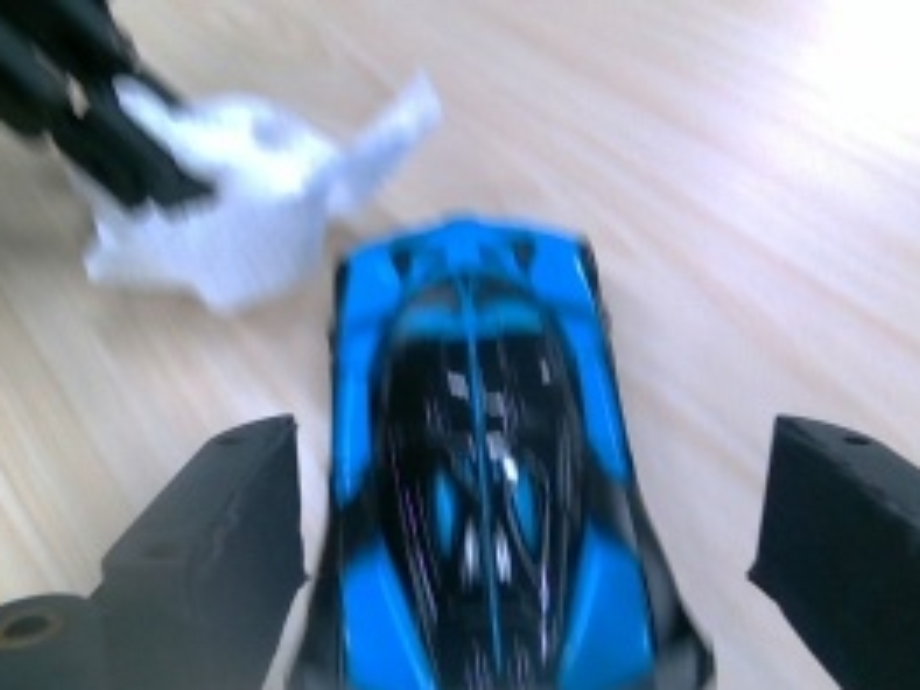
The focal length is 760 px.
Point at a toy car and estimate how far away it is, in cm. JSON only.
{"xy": [505, 653], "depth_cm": 12.7}
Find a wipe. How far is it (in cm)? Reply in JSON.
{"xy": [232, 246], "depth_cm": 20.5}
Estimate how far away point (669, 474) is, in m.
0.180
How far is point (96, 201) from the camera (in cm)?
21.3
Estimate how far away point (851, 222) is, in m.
0.229
